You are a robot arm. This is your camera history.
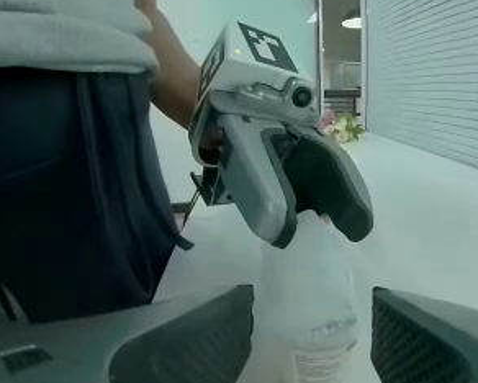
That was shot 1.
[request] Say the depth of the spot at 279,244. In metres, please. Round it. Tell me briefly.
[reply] Approximately 0.14 m.
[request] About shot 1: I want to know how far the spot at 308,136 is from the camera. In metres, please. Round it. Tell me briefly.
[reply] Somewhere near 0.19 m.
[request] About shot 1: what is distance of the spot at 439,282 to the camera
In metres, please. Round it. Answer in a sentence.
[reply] Its depth is about 0.17 m.
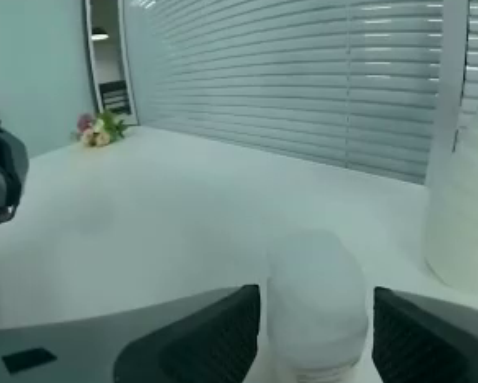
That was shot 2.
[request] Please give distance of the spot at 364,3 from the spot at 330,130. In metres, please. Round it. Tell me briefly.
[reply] Around 0.22 m, point to point.
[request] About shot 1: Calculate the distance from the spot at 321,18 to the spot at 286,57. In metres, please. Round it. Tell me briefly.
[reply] roughly 1.70 m
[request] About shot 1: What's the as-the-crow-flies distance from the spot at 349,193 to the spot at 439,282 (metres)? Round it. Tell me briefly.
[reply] Just about 0.14 m.
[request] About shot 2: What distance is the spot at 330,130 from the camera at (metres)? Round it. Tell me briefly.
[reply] Roughly 0.40 m.
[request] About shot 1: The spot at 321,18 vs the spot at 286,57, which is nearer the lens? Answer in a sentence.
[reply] That's the spot at 286,57.
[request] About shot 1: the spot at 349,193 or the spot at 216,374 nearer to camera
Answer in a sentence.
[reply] The spot at 216,374 is the nearer one.
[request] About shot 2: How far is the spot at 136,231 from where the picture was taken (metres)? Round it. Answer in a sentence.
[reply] Its depth is about 0.32 m.
